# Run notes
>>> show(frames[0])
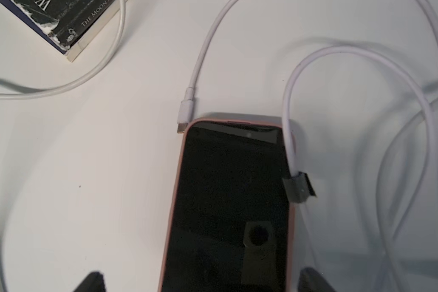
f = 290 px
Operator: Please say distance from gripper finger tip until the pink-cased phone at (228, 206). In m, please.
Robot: 0.085 m
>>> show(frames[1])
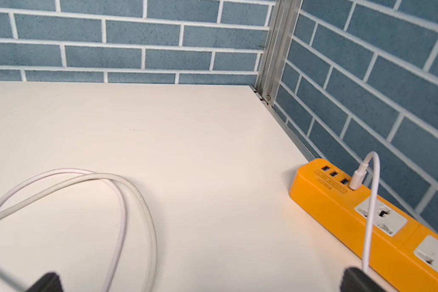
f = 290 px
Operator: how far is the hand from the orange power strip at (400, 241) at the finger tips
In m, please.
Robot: 0.223 m
